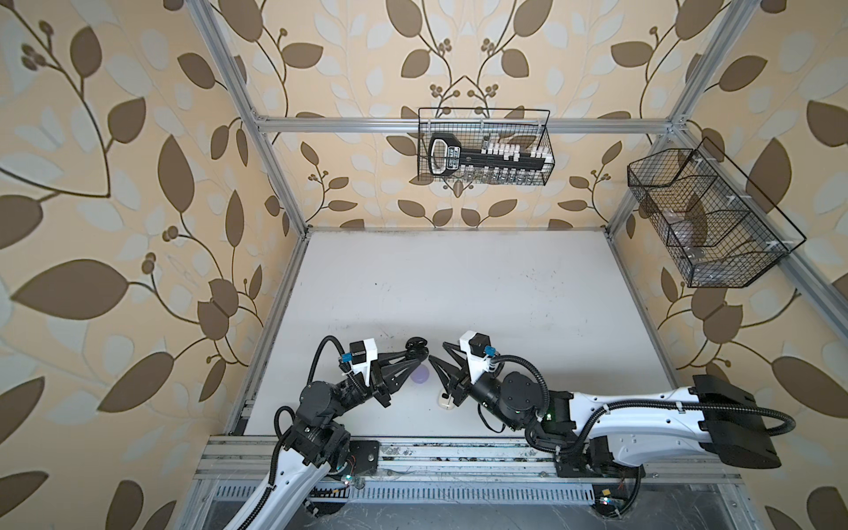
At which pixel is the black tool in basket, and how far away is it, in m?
(446, 157), 0.851 m
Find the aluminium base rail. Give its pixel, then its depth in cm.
(482, 460), 76.1 cm
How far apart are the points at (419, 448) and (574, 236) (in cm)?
90.4
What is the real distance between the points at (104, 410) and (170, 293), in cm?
22.0
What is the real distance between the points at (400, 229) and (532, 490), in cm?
89.1
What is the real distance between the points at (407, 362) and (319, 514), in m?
0.382
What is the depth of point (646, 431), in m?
0.469
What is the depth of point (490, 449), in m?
0.770
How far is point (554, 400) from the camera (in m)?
0.564
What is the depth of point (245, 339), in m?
0.941
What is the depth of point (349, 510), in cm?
69.2
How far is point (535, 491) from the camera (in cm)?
71.4
